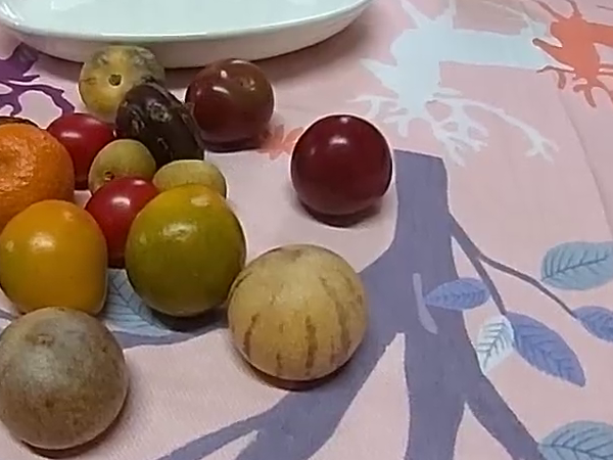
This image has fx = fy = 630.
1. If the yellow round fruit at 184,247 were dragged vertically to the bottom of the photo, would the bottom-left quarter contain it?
Yes.
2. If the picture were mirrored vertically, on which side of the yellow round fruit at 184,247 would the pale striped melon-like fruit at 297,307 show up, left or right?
Right.
